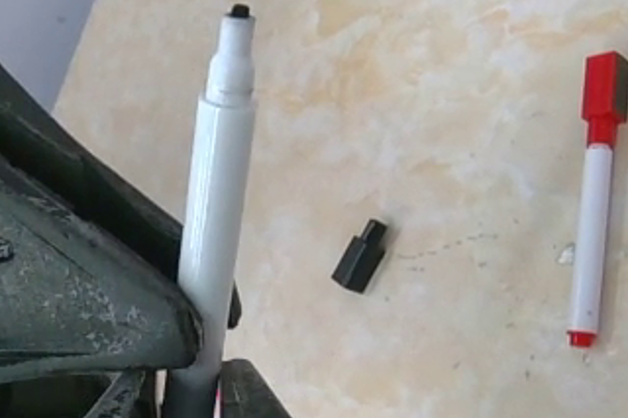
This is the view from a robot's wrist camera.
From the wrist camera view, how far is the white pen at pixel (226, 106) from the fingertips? 5.9 cm
